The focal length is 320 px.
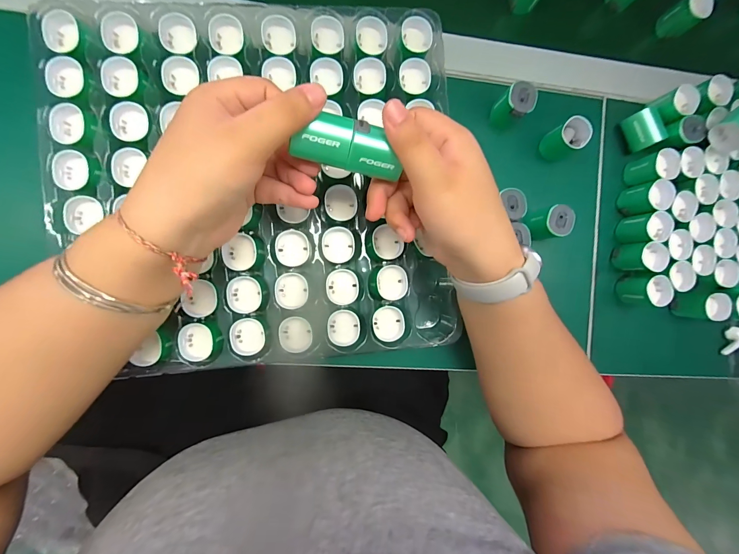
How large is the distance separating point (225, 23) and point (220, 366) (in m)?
0.285

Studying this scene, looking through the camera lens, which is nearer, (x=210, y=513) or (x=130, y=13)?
(x=210, y=513)

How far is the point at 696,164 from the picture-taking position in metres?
0.327

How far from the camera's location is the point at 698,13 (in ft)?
1.098

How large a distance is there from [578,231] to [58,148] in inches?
18.99

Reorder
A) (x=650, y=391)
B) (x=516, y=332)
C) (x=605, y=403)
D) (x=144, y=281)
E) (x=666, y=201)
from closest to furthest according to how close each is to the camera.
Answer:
(x=144, y=281) < (x=516, y=332) < (x=605, y=403) < (x=666, y=201) < (x=650, y=391)

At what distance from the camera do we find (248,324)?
28.3 centimetres

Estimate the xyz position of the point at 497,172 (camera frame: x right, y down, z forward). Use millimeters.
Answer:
(140, -115, 353)

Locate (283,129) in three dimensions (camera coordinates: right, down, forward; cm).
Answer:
(-4.7, -8.0, 17.5)

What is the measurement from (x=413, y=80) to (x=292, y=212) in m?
0.162

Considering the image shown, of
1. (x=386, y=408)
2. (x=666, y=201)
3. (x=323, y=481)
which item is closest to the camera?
(x=323, y=481)

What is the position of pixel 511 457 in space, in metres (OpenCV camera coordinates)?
(0.136, 0.172, 0.306)

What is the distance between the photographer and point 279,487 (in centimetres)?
19.7

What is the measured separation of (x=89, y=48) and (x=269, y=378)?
475 mm

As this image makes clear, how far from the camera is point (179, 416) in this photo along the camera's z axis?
1.633 ft

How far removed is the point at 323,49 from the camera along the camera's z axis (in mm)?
281

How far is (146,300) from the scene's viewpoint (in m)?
0.185

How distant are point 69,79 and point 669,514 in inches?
22.09

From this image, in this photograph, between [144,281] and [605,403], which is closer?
[144,281]

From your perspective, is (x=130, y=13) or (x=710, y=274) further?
(x=710, y=274)

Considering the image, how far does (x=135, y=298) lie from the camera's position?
181 mm

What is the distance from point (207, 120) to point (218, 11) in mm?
162

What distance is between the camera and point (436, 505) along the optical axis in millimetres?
195
